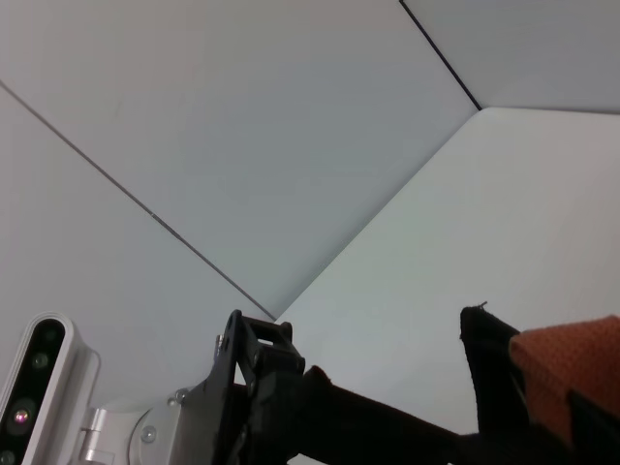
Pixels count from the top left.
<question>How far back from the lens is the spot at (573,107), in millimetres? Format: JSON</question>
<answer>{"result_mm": 641}</answer>
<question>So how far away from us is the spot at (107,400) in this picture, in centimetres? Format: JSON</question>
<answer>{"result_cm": 76.4}</answer>
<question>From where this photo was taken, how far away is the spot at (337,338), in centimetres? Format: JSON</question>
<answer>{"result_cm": 64.9}</answer>
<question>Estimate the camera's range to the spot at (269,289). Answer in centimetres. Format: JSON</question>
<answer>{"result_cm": 79.1}</answer>
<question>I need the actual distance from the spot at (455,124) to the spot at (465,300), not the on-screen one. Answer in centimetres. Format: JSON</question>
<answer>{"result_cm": 34.3}</answer>
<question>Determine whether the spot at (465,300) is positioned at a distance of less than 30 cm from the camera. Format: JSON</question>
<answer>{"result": false}</answer>
